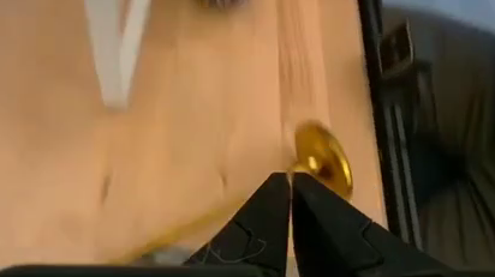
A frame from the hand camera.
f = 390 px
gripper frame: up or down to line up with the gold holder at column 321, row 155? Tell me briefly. It's down in the gripper's frame.
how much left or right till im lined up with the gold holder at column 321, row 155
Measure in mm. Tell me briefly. 40 mm to the right, roughly.
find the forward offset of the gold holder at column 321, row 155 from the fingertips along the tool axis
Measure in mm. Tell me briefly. Looks like 162 mm.
